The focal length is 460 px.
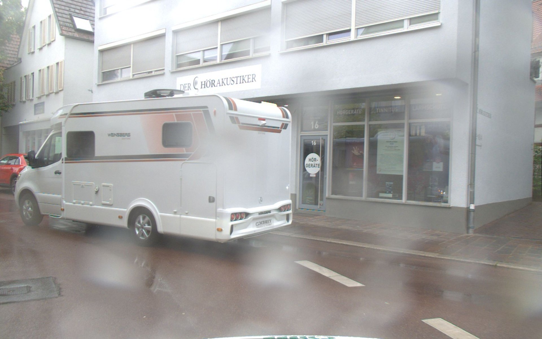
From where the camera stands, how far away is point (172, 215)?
26.3 feet

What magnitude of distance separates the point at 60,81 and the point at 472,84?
20473 mm

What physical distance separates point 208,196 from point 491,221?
856 centimetres

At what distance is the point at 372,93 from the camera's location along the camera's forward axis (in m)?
12.0

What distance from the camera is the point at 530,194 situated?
1694 centimetres

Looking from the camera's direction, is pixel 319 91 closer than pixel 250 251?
No

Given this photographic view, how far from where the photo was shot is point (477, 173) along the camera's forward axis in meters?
11.4

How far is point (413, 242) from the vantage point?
963 centimetres

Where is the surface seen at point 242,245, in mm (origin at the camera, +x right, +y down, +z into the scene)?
(-530, 1212, 7336)

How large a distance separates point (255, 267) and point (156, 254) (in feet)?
6.01

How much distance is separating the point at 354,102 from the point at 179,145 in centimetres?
749

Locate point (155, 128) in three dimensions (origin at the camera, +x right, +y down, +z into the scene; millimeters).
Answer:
(-2172, -662, 8257)

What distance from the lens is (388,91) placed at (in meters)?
11.7

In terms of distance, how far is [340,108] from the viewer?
14.4 meters

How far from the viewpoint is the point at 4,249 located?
309 inches

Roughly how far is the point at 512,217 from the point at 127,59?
15028 mm

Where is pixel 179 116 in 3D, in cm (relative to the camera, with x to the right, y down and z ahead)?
(-167, -83, 793)

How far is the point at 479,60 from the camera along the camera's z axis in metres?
10.9

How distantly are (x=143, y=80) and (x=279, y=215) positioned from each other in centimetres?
1138

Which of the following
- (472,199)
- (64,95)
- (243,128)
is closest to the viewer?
(243,128)

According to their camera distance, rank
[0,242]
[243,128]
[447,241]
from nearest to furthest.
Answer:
[243,128]
[0,242]
[447,241]

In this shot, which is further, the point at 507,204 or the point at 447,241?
the point at 507,204

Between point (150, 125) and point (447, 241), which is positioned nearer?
point (150, 125)
